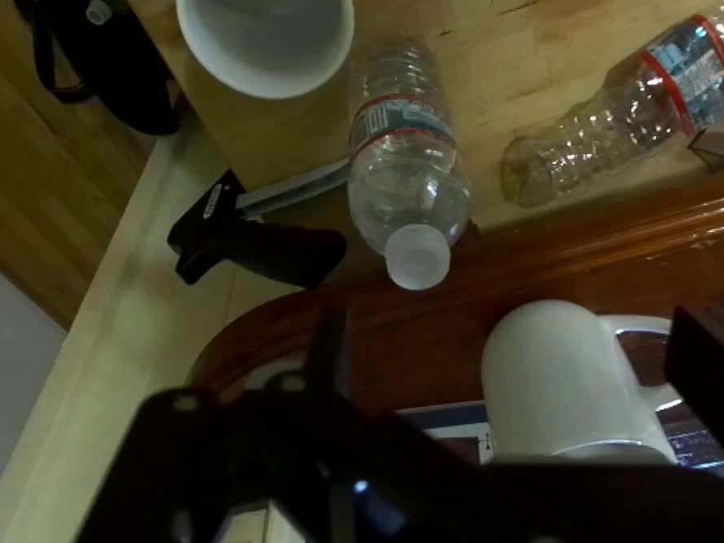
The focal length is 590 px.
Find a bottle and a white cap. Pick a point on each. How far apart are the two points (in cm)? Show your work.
Bottle: pixel (406, 183), depth ≈ 27.7 cm
White cap: pixel (417, 252), depth ≈ 25.5 cm
Offset across the image ≈ 3.3 cm
Depth offset = 27.7 - 25.5 = 2.2 cm
Straight-line distance = √(offset across the image² + depth offset²) = √(3.3² + 2.2²) = 4.0 cm
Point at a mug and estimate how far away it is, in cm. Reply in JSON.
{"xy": [572, 408], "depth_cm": 27.2}
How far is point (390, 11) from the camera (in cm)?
37.6
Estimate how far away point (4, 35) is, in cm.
121.8
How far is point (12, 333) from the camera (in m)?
1.622
